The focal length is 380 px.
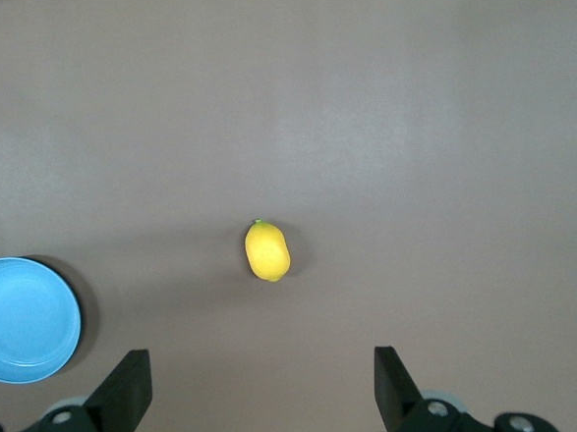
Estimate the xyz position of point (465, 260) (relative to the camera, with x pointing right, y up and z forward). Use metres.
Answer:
(0.276, -0.070, 0.592)

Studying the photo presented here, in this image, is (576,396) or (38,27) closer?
(38,27)

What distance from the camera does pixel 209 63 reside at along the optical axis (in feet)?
1.854

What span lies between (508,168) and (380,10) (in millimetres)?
307

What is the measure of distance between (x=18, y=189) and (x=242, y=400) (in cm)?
48.4

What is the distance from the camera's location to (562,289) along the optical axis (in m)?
0.596

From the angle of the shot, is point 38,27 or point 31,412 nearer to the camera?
point 38,27

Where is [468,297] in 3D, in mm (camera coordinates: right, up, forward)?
(284, -129, 597)

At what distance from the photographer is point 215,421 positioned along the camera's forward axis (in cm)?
61.6

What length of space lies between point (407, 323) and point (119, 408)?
0.548 meters

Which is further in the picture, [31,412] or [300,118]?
[31,412]

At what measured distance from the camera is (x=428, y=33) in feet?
1.840

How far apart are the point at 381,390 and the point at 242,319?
484 mm

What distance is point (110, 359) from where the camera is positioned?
606 millimetres

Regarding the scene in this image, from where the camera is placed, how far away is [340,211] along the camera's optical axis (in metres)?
0.585

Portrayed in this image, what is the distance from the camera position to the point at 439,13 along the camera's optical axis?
21.97 inches

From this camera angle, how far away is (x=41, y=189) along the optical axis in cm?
58.2

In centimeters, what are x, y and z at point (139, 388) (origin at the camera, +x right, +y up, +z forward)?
(-5.5, -6.3, 13.8)

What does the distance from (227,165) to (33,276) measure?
347mm

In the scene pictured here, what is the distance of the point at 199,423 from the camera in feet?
2.021

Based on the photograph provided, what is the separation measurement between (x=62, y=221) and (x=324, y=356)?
463 mm
